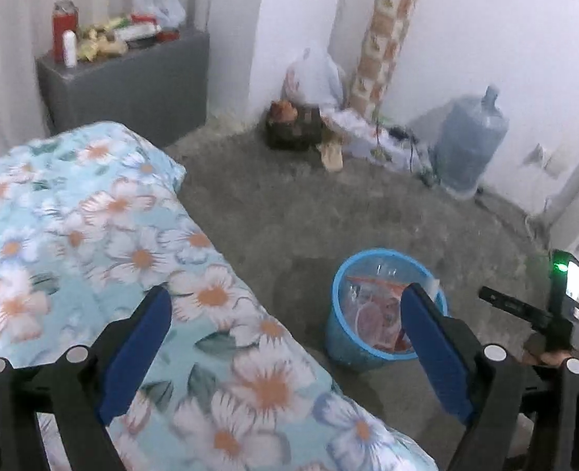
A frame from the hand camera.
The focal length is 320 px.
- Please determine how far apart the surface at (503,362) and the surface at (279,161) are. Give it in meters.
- 1.148 m
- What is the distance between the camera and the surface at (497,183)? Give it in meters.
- 1.297 m
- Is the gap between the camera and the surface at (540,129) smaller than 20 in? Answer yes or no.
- no
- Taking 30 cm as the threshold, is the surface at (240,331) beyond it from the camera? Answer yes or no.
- no
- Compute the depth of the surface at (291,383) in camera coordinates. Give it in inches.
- 8.4 in
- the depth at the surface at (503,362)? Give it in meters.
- 0.064 m
